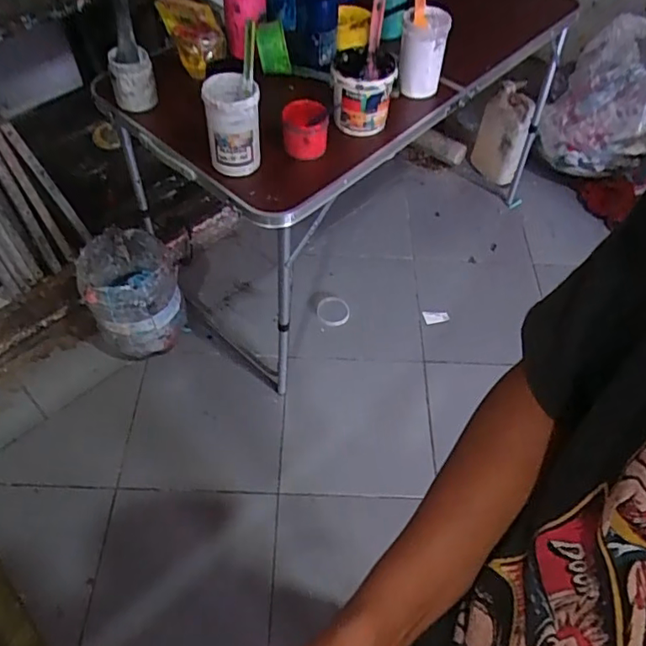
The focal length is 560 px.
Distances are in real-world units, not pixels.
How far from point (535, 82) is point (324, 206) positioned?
1.189 meters

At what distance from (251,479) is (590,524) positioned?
118.4 centimetres

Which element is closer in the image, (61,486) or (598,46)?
(61,486)

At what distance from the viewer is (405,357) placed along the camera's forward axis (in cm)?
162.7

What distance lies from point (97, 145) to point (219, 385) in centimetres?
99.4

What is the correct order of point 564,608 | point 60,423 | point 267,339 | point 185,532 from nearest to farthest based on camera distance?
point 564,608 < point 185,532 < point 60,423 < point 267,339

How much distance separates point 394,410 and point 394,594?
116.7 cm

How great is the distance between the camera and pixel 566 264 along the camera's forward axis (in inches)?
77.04

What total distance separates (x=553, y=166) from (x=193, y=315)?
51.61 inches

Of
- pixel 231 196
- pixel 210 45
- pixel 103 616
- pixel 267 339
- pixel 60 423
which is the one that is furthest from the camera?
pixel 267 339

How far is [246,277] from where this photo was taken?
1831 millimetres

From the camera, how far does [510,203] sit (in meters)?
1.937

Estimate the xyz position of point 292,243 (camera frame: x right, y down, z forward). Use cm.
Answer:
(-6.0, -15.4, 108.2)

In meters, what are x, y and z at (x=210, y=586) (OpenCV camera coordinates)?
(-0.255, 0.600, 1.268)

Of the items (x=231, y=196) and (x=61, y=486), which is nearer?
(x=231, y=196)

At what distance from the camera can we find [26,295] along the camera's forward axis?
153.3 centimetres

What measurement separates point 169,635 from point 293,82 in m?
1.225

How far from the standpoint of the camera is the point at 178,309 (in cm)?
150.8

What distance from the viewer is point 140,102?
1.088 meters

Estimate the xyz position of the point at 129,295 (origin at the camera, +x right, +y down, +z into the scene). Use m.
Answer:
(-0.467, -0.066, 1.343)

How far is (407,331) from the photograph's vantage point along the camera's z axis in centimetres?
168.4

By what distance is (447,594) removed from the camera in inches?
14.74

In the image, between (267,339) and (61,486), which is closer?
(61,486)
